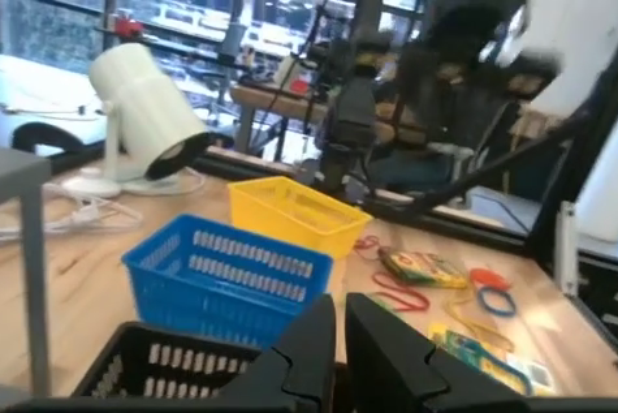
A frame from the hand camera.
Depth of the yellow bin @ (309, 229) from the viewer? The yellow bin @ (309, 229) sits 17.8 inches from the camera.
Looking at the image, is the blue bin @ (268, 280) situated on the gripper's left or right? The blue bin @ (268, 280) lies to the gripper's left.
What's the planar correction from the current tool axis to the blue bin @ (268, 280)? In the gripper's frame, pointing the fingers straight at the blue bin @ (268, 280) calls for a shift of 1.8 inches left and 4.8 inches down.
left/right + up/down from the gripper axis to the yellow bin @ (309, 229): To center the yellow bin @ (309, 229) on the tool axis, the gripper moves 0.3 inches left and 3.6 inches down.
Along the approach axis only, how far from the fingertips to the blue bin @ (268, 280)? In the pointing direction, the distance still to close between the jaws and the blue bin @ (268, 280) is 10.7 inches.
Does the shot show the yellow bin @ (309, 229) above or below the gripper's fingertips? The yellow bin @ (309, 229) appears above the gripper's fingertips in the shot.
